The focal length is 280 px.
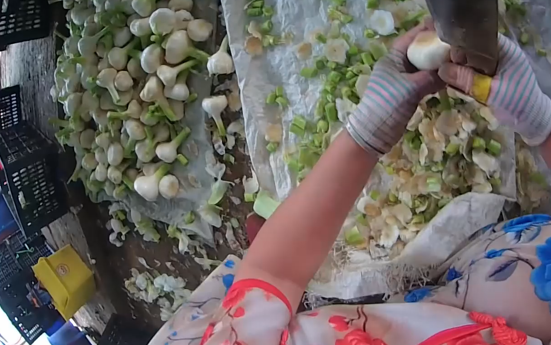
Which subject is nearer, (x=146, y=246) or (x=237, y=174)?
(x=237, y=174)

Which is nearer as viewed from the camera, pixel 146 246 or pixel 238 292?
pixel 238 292

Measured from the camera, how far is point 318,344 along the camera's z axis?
0.18 metres

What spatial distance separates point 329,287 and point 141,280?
2.766 ft

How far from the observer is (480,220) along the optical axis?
357 millimetres

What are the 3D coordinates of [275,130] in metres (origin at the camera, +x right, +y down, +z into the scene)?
(0.000, -0.079, 0.522)

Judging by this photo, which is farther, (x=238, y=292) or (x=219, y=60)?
(x=219, y=60)

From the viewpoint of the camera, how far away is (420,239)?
0.37m

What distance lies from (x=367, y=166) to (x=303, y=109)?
0.25m

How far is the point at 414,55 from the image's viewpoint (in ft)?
0.72

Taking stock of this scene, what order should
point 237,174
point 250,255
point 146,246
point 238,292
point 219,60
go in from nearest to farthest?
point 238,292, point 250,255, point 219,60, point 237,174, point 146,246

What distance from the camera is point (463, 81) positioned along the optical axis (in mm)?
188

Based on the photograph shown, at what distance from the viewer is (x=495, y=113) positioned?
0.572 ft

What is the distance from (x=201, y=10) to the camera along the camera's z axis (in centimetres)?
49.5

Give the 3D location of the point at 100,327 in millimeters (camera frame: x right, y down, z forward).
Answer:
(-1360, 1110, 1537)

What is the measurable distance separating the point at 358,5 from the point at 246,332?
0.47 meters

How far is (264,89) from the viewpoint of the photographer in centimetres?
49.9

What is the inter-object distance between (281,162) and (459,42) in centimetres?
39.5

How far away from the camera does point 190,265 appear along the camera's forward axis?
32.66 inches

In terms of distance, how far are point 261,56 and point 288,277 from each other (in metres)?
0.38

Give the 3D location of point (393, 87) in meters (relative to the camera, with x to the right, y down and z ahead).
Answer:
(0.103, -0.077, 0.224)

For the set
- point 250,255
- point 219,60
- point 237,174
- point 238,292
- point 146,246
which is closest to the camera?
point 238,292

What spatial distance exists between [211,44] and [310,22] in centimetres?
21.1
